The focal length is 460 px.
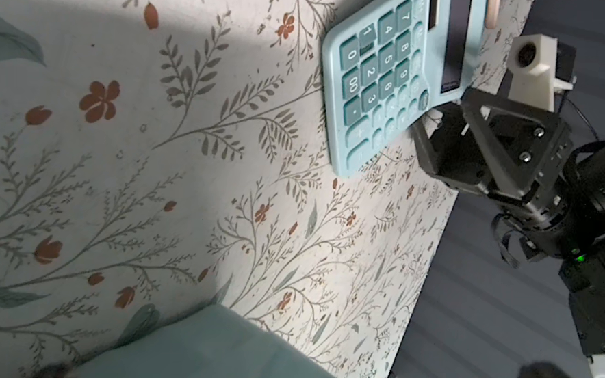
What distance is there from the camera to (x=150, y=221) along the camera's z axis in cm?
22.3

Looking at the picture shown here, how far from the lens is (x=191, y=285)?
0.889 feet

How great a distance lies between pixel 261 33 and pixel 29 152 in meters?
0.118

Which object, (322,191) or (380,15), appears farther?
(322,191)

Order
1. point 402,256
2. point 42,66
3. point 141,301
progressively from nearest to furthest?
point 42,66
point 141,301
point 402,256

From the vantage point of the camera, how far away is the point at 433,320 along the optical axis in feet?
2.712

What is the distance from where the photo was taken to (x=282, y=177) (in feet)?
0.984

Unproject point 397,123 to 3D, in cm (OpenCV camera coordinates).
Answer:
(7.4, -5.0, 36.0)

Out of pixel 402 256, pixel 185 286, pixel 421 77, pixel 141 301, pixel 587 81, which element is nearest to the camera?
pixel 141 301

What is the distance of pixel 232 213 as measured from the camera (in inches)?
10.74

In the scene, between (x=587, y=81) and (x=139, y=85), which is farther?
(x=587, y=81)

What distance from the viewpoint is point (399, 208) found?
0.510 m

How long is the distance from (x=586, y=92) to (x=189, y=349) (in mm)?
657

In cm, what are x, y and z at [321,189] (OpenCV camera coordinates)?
(1.4, -0.2, 34.7)

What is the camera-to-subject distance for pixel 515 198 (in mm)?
376

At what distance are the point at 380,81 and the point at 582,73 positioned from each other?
1.643ft

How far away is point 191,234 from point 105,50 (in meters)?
0.113

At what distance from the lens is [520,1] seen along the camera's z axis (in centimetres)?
55.6

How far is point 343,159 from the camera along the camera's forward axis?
336 millimetres

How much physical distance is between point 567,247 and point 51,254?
0.399 m

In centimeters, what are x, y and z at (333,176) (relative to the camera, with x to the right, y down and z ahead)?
(2.3, -1.1, 35.4)

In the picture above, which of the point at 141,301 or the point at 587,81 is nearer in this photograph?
the point at 141,301

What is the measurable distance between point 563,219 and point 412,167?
145mm
